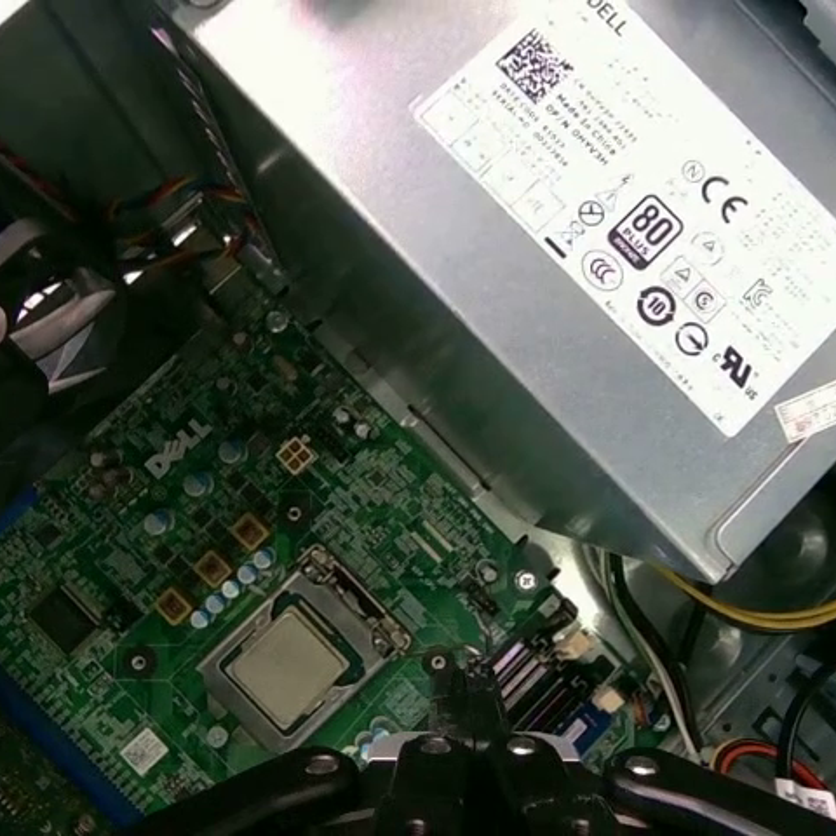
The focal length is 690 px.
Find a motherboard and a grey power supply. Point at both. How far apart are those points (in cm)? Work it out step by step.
Motherboard: pixel (227, 587), depth ≈ 24.0 cm
Grey power supply: pixel (634, 248), depth ≈ 12.0 cm
Gap across the image ≈ 13.7 cm
Depth gap = 24.0 - 12.0 = 12.0 cm
Distance = √(gap across the image² + depth gap²) = √(13.7² + 12.0²) = 18.2 cm
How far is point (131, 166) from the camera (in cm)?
17.3
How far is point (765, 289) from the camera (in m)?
0.121
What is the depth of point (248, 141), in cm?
13.9
